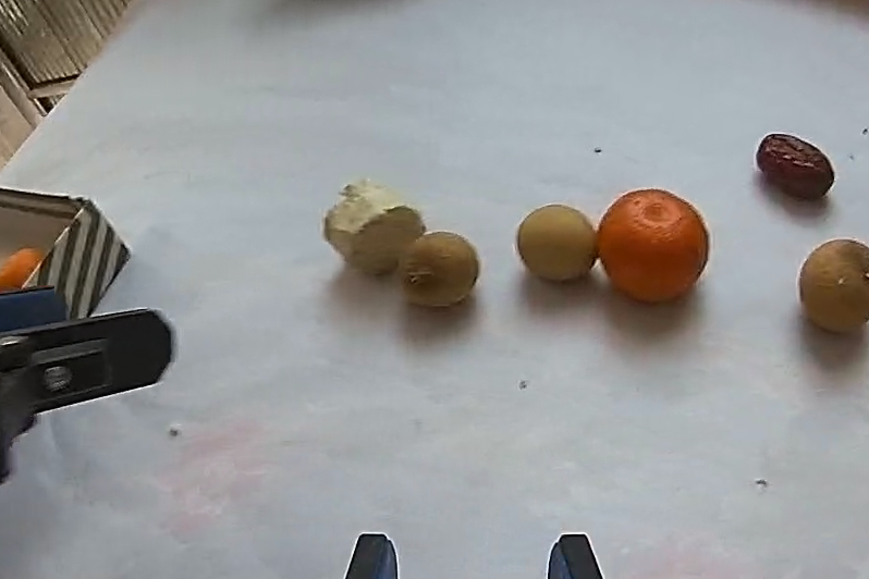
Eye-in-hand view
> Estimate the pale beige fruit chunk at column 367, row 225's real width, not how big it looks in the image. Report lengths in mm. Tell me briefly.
I'd put it at 28 mm.
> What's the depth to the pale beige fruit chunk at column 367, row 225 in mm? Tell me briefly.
206 mm from the camera.
